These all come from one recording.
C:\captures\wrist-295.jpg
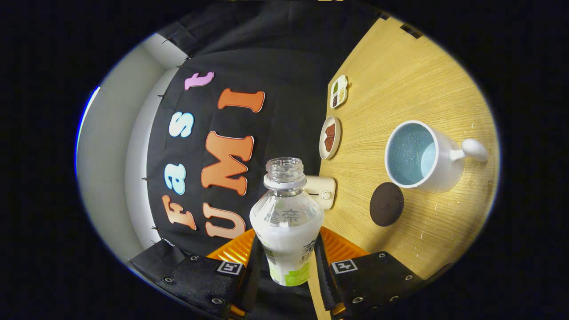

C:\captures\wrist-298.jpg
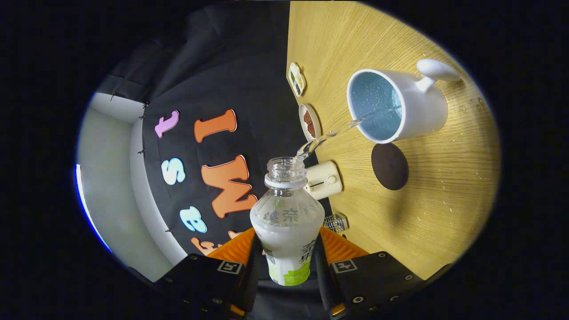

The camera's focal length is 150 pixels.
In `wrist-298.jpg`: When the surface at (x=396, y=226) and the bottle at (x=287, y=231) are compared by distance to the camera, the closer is the bottle at (x=287, y=231).
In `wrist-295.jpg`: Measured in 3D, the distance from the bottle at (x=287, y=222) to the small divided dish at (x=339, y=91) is 25 in.
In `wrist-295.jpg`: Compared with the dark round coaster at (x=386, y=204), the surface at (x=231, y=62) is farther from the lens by 20 in.
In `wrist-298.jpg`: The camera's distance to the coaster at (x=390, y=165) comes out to 8 in.
